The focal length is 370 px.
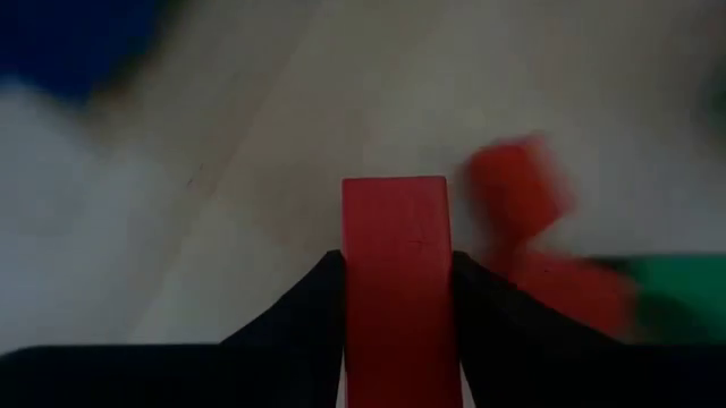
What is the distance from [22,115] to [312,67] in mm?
118

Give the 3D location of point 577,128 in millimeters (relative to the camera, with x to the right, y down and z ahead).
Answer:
(76, -28, 130)

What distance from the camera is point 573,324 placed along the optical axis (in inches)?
2.61

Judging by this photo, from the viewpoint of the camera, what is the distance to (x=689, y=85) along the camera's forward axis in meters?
0.13

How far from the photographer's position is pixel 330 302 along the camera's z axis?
7.5cm

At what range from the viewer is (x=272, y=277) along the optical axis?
0.13 meters

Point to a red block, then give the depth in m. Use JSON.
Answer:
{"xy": [396, 282], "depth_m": 0.092}

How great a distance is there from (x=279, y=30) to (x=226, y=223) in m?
0.08

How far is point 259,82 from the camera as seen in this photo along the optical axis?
0.460 ft

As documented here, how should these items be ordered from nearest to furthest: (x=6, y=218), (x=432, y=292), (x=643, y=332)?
(x=432, y=292) < (x=643, y=332) < (x=6, y=218)

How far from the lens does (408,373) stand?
3.49 inches

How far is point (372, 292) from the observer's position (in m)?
0.09

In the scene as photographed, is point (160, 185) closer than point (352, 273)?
No

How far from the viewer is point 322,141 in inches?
5.34

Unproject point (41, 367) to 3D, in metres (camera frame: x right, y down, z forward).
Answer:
(-0.031, 0.015, 0.035)

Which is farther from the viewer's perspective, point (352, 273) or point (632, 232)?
point (632, 232)

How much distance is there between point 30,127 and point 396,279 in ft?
0.52
